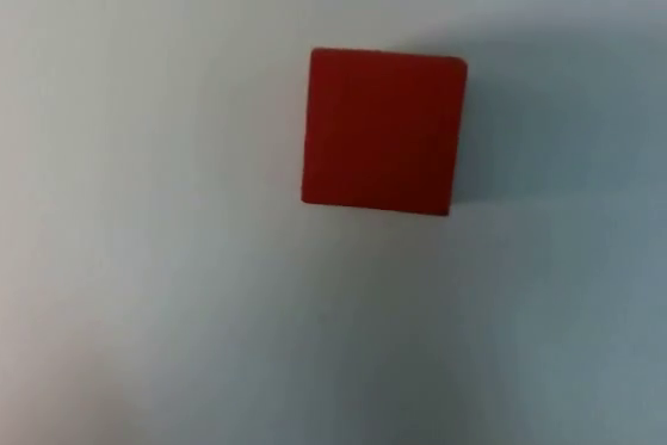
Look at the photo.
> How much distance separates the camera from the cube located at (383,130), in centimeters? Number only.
23.2
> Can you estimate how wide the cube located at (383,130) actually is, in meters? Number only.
0.049
